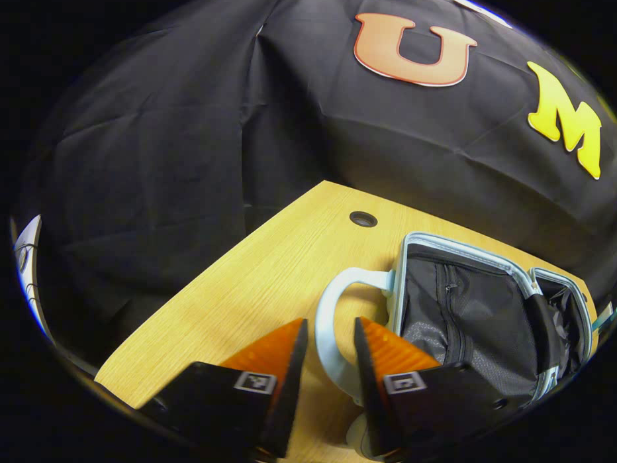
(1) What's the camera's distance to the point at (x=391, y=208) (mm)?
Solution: around 417mm
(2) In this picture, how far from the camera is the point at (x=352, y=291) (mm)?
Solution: around 232mm
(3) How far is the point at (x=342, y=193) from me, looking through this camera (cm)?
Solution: around 43.5cm
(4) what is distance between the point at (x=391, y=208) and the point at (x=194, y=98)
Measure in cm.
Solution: around 49.6cm
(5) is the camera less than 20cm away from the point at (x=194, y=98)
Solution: nope
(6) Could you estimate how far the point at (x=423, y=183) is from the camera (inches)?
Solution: around 15.6in
